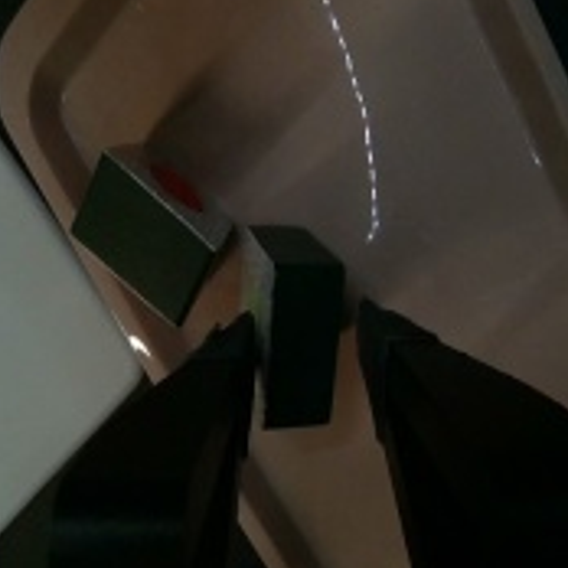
Point to a pink tray, then give the depth in inches. Not visible? Then just say "n/a".
Answer: (x=416, y=122), 6 inches
